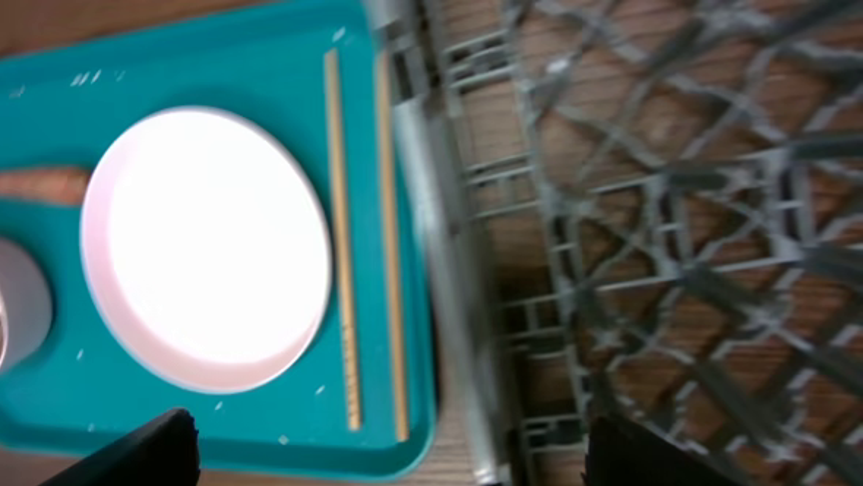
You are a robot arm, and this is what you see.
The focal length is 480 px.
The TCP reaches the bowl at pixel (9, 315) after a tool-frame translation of 0.267 m left, 0.099 m down and 0.209 m forward.
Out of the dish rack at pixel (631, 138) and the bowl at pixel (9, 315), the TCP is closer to the dish rack.
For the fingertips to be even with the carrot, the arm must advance 0.242 m.
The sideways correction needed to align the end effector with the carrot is 0.236 m left.
